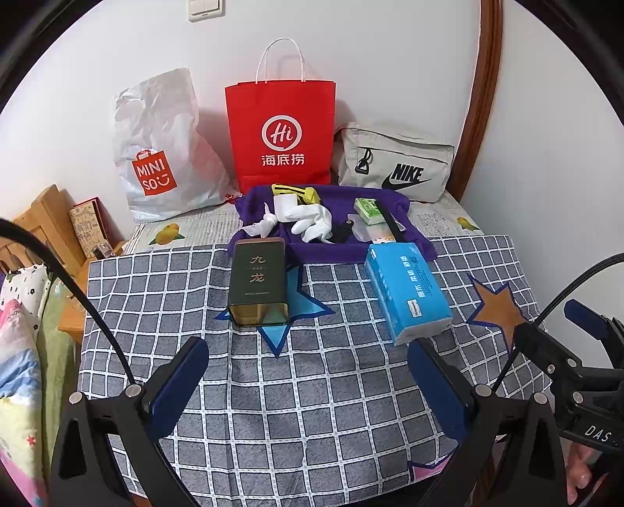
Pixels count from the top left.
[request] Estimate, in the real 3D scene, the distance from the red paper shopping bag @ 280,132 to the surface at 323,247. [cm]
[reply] 27.6
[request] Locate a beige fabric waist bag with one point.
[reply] 393,163
